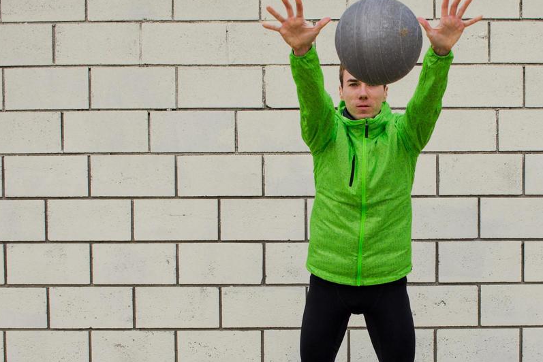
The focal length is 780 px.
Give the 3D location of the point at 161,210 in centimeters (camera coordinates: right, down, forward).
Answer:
(-50, 14, 364)

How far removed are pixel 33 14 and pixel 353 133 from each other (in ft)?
5.99

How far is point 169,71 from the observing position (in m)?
3.68

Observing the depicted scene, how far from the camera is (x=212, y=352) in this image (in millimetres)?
3589

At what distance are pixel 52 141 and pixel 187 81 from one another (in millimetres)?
680

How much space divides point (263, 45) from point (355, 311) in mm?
1463

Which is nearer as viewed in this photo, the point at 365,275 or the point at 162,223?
the point at 365,275

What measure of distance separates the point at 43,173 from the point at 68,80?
17.2 inches

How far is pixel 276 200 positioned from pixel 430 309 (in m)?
0.86

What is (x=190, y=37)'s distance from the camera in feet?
12.0

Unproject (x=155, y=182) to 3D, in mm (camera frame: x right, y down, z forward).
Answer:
(-522, 11, 3654)

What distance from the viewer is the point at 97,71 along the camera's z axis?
3.72m

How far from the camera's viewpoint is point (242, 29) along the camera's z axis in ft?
12.0

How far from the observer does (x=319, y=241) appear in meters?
2.69

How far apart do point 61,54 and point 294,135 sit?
3.69 ft

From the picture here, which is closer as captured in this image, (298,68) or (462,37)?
(298,68)

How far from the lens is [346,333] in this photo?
350 cm

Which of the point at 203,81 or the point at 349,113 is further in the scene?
the point at 203,81

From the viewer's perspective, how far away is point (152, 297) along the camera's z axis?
3.64 m

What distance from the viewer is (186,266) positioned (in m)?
3.62

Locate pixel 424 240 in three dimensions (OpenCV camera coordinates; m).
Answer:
(0.69, 0.27, 3.50)
